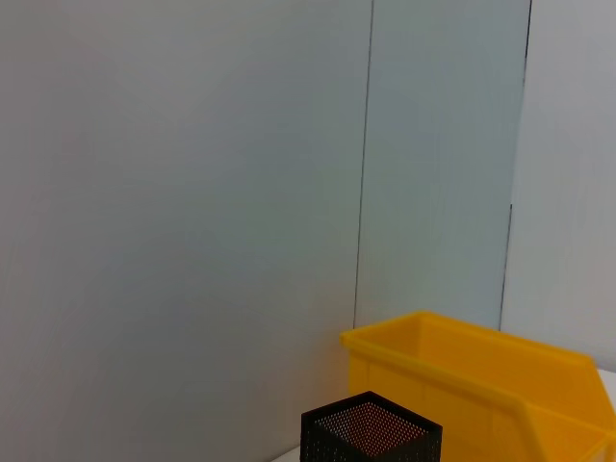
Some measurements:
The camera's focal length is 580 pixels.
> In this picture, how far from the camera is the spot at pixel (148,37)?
Around 41.4cm
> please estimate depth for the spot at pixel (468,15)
Around 74.6cm
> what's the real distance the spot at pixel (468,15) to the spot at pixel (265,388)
Around 52.4cm
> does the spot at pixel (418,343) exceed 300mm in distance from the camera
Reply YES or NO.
YES
